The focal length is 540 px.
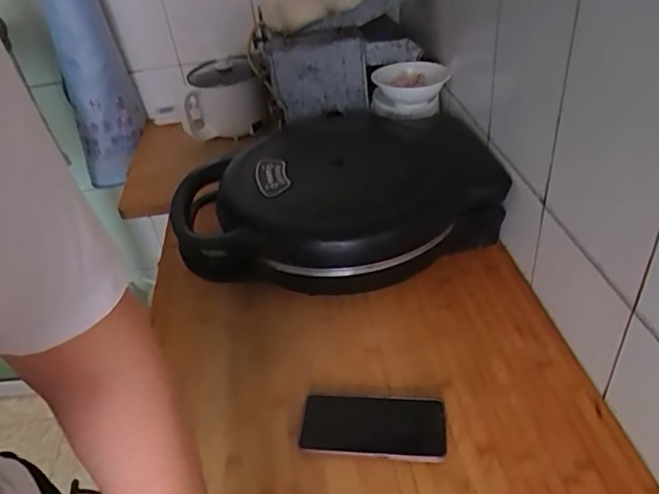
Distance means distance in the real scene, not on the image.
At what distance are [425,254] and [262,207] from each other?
23.5 cm

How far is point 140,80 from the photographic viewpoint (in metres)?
1.205

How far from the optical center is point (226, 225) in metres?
0.763

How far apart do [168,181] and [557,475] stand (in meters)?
0.928

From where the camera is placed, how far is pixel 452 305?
733mm

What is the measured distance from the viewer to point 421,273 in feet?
2.565

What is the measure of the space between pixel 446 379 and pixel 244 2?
844 millimetres

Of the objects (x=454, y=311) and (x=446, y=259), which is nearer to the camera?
(x=454, y=311)

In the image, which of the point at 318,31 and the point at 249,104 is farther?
the point at 249,104

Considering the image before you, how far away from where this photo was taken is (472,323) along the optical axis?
2.330 ft

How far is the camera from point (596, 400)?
61.3 cm

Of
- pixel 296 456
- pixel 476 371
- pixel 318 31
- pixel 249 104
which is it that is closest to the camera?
pixel 296 456

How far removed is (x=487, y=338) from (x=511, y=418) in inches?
4.40

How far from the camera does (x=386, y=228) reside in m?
0.741

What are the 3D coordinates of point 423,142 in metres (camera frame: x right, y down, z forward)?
(0.149, -0.166, 0.854)

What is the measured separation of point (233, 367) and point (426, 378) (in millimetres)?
251

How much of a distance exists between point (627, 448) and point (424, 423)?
212 millimetres

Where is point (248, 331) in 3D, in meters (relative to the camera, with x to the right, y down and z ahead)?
(-0.112, 0.116, 0.738)

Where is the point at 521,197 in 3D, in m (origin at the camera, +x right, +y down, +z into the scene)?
(0.266, -0.069, 0.745)

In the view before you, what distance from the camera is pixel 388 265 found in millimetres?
699

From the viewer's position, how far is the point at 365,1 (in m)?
0.867

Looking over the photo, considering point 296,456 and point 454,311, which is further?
point 454,311

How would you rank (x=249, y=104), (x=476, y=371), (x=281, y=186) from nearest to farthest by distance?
(x=476, y=371) < (x=281, y=186) < (x=249, y=104)
